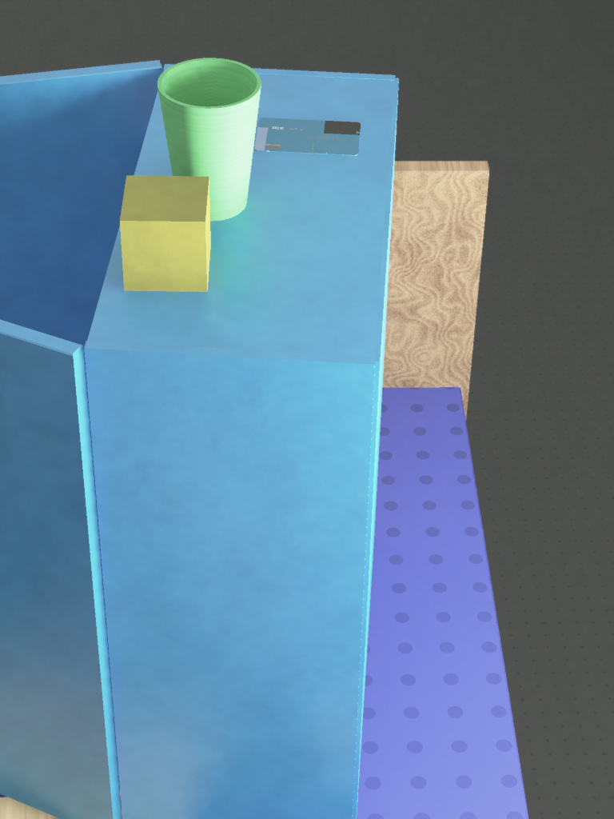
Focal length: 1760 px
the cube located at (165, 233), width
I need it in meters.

0.06 m

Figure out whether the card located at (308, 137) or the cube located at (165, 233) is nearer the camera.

the cube

